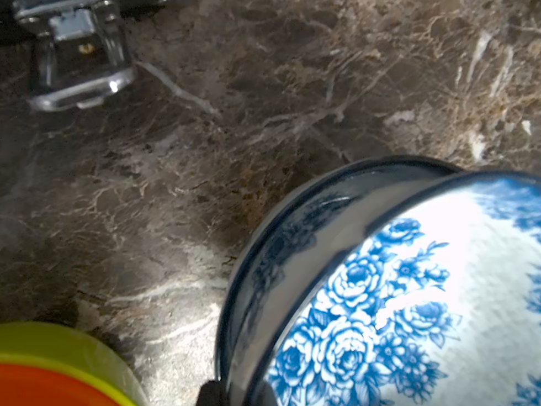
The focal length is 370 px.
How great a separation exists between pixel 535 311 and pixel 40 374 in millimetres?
159

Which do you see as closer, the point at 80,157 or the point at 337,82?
the point at 80,157

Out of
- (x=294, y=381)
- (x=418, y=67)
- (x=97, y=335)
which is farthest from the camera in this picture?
(x=418, y=67)

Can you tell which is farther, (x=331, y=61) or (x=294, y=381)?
(x=331, y=61)

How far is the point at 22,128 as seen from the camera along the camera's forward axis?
0.131 meters

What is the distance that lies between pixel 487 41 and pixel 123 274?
195mm

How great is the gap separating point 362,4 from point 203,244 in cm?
12.0

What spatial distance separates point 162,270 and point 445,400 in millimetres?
119

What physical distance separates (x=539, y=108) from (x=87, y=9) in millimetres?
214

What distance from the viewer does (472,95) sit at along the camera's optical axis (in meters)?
0.187

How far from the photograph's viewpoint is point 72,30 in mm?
96

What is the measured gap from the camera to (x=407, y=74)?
17.5 centimetres

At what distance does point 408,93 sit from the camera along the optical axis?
0.580ft

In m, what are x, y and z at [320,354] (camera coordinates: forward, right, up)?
(0.136, 0.017, -0.050)

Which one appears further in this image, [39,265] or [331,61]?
[331,61]

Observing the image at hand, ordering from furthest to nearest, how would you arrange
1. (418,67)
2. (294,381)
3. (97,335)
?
(418,67), (97,335), (294,381)

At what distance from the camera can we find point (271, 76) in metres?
0.156

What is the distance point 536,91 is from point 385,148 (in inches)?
3.45

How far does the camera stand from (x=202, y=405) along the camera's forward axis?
8.1 cm

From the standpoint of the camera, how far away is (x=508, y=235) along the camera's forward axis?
128mm

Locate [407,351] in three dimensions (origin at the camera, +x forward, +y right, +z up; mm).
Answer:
(147, 51, -52)

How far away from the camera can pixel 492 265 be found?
136 millimetres

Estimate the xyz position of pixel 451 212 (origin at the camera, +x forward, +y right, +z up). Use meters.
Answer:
(0.126, 0.058, -0.003)
